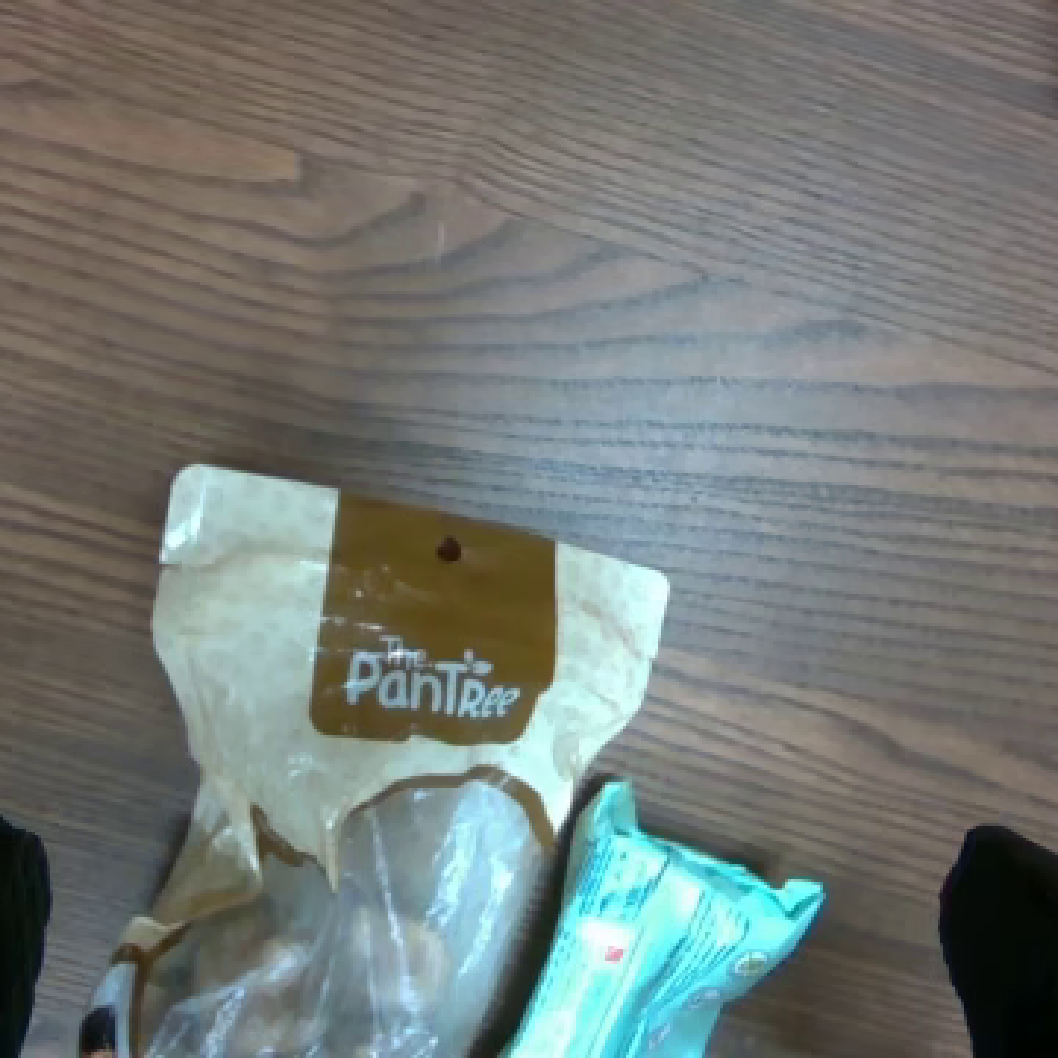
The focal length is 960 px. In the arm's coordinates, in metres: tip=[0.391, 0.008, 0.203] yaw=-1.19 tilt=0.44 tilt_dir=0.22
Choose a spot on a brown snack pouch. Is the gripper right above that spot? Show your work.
Brown snack pouch: pixel (407, 648)
Spot straight below the gripper: (436, 646)
Error right in the image ≈ -0.008 m
Error up in the image ≈ 0.000 m
Image right, in the arm's axes = (cos(yaw), sin(yaw)) = (cos(-1.19), sin(-1.19)) = (0.372, -0.928)
Image up, in the arm's axes = (-sin(yaw), cos(yaw)) = (0.928, 0.372)
Move = error right * image right + error up * image up = -0.008 * (0.372, -0.928) + 0.000 * (0.928, 0.372) = (-0.003, 0.007) m
New position = tip + move = (0.391, 0.008) + (-0.003, 0.007) = (0.388, 0.015) m
Length of the move = sqrt((-0.003)^2 + 0.007^2) = 0.008 m
Lined up (within 0.02 m)? 0.008 < 0.02, so yes
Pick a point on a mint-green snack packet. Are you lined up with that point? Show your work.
Mint-green snack packet: pixel (680, 927)
Spot straight below the gripper: (436, 646)
Error right in the image ≈ 0.071 m
Error up in the image ≈ -0.083 m
Image right, in the arm's axes = (cos(yaw), sin(yaw)) = (cos(-1.19), sin(-1.19)) = (0.372, -0.928)
Image up, in the arm's axes = (-sin(yaw), cos(yaw)) = (0.928, 0.372)
Move = error right * image right + error up * image up = 0.071 * (0.372, -0.928) + (-0.083) * (0.928, 0.372) = (-0.051, -0.097) m
New position = tip + move = (0.391, 0.008) + (-0.051, -0.097) = (0.340, -0.089) m
Length of the move = sqrt((-0.051)^2 + (-0.097)^2) = 0.110 m
Lined up (within 0.02 m)? 0.110 >= 0.02, so no
